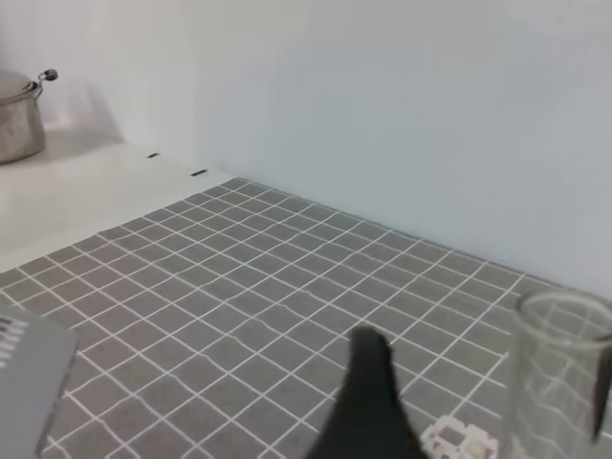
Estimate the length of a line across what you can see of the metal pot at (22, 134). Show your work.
Real size ≈ 15.8 cm
Edges: (29, 78), (29, 156)
Size in pixels = 156 − 78 = 78 px
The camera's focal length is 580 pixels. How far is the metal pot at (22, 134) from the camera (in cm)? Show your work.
Distance = focal length × real size ÷ size in pixels = 580 × 15.8 ÷ 78 = 117.5 cm
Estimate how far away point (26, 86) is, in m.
1.181
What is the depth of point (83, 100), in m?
1.314
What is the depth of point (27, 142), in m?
1.194
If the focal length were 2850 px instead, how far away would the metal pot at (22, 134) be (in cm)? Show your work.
Distance = focal length × real size ÷ size in pixels = 2850 × 15.8 ÷ 78 = 577.3 cm
